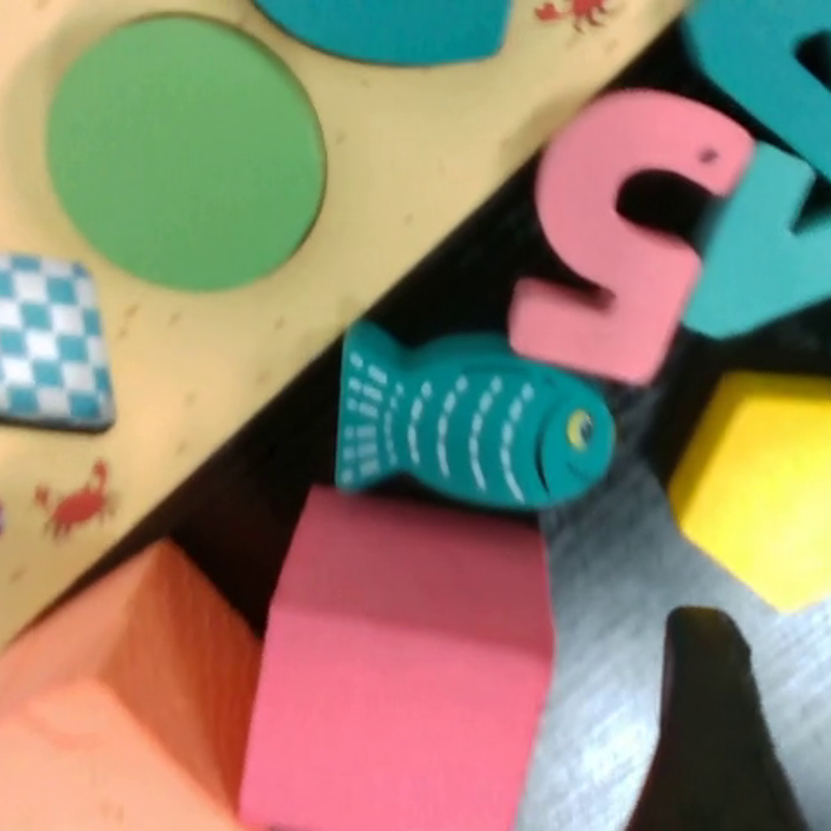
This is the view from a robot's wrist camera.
<question>What distance separates the teal fish from the camera?
a: 14.8 centimetres
b: 23.8 centimetres
c: 38.4 centimetres
d: 61.9 centimetres</question>
<answer>a</answer>
<question>What distance separates the pink cube at (400, 667) from the camera?
a: 13.4 centimetres
b: 9.2 centimetres
c: 6.3 centimetres</question>
<answer>a</answer>
<question>What distance separates the pentagon from the camera?
a: 23.5 centimetres
b: 15.3 centimetres</question>
<answer>b</answer>
<question>What distance separates the orange cube at (83, 727) from the camera?
a: 13.6 centimetres
b: 26.9 centimetres</question>
<answer>a</answer>
<question>Roughly how long would you say the teal fish is?
a: 1.2 centimetres
b: 2.1 centimetres
c: 3.9 centimetres
d: 7.1 centimetres</question>
<answer>c</answer>
<question>From this photo, how wide is the teal fish?
a: 1.2 centimetres
b: 2.4 centimetres</question>
<answer>b</answer>
